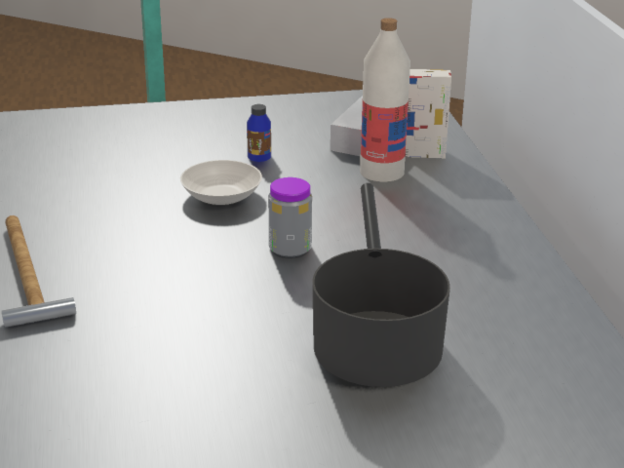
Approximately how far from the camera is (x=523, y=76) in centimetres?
224.1

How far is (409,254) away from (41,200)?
76.8 cm

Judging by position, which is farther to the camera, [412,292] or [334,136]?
[334,136]

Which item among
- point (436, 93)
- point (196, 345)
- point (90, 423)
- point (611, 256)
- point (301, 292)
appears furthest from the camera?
point (436, 93)

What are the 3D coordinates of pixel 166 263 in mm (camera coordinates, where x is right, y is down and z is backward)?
(-247, 50, -1851)

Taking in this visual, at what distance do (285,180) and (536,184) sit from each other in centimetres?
61.6

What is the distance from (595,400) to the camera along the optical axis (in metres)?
1.535

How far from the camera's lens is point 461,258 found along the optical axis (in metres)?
1.875

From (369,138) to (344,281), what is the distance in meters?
0.496

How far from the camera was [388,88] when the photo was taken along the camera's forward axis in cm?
203.8

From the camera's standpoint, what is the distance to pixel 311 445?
4.740 ft

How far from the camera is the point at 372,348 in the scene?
1524 mm

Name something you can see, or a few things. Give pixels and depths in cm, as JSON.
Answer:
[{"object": "pot", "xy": [380, 296], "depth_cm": 170.9}, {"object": "jar", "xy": [290, 216], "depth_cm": 183.0}]

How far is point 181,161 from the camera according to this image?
220.4 centimetres

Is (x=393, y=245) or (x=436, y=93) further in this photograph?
(x=436, y=93)

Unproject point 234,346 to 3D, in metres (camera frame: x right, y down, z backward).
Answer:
(-0.116, 0.169, -1.640)

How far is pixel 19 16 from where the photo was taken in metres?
5.561

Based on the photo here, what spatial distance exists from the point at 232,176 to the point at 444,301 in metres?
0.695
